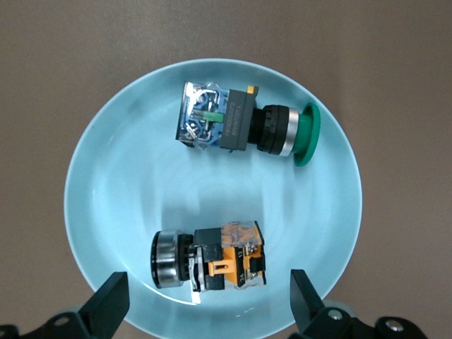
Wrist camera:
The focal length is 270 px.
Question: If this photo were flipped left-to-right, would the green cap near [306, 135] appear to the left or right of the orange switch?
Answer: left

Question: To swap the places of the orange switch and the green cap near [306, 135], which way in the image must the orange switch move, right or left?
Answer: right

Question: Taking image rows numbered from the top, is the row of the orange switch minus the row of the green cap near [306, 135] negative or positive?
Answer: positive

Question: Placing a thin print of this photo face up on a lightbox and looking down, which side would the light blue plate near [127, 184] appear on: left or right?
Answer: left

